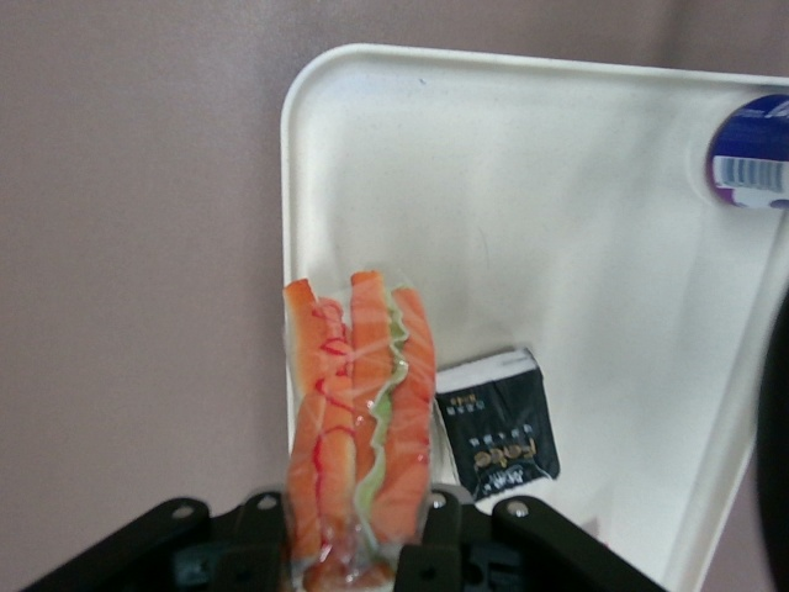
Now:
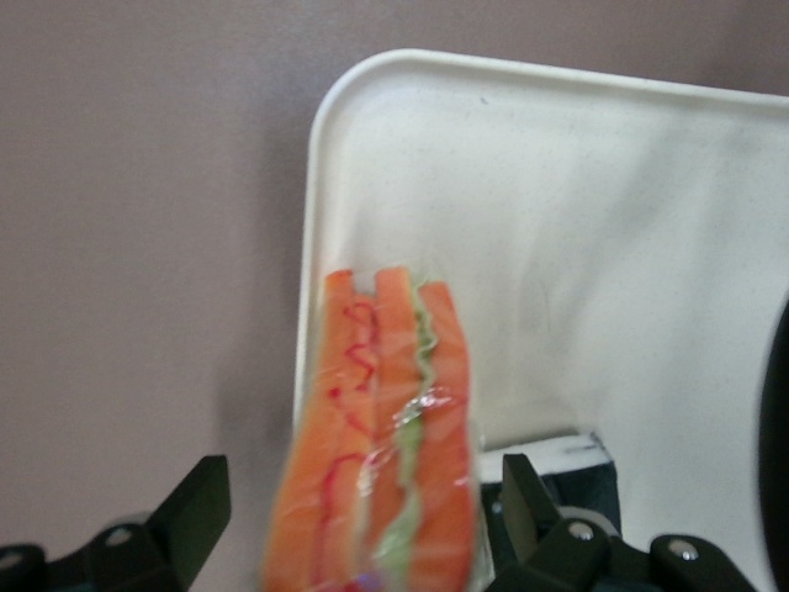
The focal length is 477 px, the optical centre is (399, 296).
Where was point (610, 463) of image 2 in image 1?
[537, 368]
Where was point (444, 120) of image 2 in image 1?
[391, 99]
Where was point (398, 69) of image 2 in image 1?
[350, 58]
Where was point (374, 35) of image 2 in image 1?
[327, 29]
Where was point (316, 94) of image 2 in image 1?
[282, 83]
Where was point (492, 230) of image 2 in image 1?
[436, 189]
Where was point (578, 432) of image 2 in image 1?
[514, 348]
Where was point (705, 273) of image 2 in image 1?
[611, 214]
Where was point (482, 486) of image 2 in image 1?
[438, 396]
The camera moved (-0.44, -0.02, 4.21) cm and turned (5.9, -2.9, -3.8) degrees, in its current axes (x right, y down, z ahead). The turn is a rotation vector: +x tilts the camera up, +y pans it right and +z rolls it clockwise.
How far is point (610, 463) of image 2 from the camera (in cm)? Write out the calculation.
Same point in image 1: (537, 368)
Lens distortion: small
Without the rotation = (537, 368) rotated by (-5.9, 2.9, 3.8) degrees = (560, 431)
Disparity in x = 560 - 610 = -50 px
Pixels from centre = 560 - 399 = 161 px
Depth = (focal length * move right - pixels from centre * move ahead) / disparity = (477 * (-0.44) - 161 * 4.21) / (-50) = (-209.88 - 677.81) / (-50) = -887.69 / (-50) = 17.8 cm
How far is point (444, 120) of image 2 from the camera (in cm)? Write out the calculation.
Same point in image 1: (391, 99)
Lens distortion: small
Without the rotation = (391, 99) rotated by (-5.9, 2.9, 3.8) degrees = (426, 155)
Disparity in y = 155 - 120 = 35 px
Pixels from centre = 155 - 296 = -141 px
Depth = (focal length * move down - pixels from centre * move ahead) / disparity = (477 * (-0.02) - (-141) * 4.21) / 35 = (-9.54 - (-593.61)) / 35 = 584.07 / 35 = 16.7 cm
